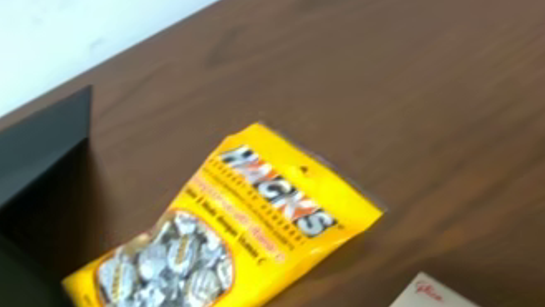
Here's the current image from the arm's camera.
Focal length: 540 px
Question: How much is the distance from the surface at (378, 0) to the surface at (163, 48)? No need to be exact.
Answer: About 20 cm.

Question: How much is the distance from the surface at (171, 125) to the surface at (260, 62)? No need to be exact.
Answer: About 9 cm.

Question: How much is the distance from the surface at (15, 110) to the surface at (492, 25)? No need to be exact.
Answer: About 45 cm.

